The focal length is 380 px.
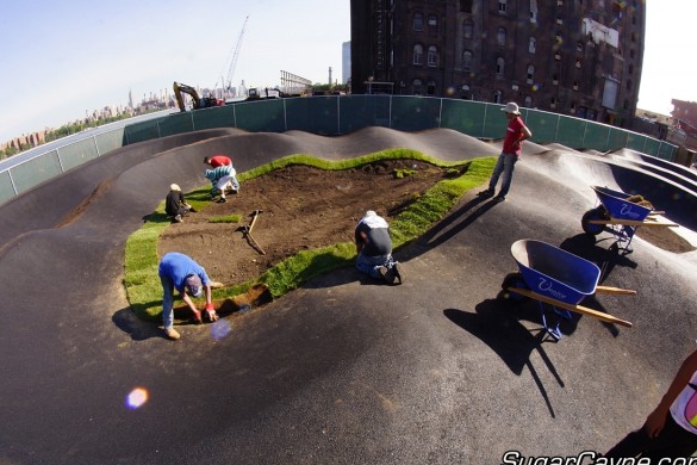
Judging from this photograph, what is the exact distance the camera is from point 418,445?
16.4 feet

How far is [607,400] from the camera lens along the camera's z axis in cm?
628

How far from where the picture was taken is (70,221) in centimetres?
1346

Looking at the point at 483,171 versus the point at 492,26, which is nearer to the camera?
the point at 483,171

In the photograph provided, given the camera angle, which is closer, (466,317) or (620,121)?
(466,317)

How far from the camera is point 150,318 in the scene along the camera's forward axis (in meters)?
8.37

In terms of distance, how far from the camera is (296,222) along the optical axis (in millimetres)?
12991

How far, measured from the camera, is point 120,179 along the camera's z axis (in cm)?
1574

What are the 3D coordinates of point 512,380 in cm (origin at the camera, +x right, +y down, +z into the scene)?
(255, 231, 605)

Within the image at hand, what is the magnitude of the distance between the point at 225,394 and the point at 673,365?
801 centimetres

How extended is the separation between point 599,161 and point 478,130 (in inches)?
338

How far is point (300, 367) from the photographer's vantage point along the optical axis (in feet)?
20.3

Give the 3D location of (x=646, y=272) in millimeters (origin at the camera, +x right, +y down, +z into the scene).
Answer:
(6920, 928, 9147)

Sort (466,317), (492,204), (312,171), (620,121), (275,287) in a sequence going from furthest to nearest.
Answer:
1. (620,121)
2. (312,171)
3. (492,204)
4. (275,287)
5. (466,317)

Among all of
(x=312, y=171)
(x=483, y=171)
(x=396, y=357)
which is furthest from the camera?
(x=312, y=171)

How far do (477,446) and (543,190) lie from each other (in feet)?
32.9

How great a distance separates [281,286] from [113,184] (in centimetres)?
1097

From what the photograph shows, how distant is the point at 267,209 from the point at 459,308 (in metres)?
9.06

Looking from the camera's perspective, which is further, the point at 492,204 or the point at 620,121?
the point at 620,121

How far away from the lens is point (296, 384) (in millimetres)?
5873

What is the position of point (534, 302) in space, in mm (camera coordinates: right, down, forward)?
(3734, 1404, 7846)

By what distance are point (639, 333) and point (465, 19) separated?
4776 centimetres

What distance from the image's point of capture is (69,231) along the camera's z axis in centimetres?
1165
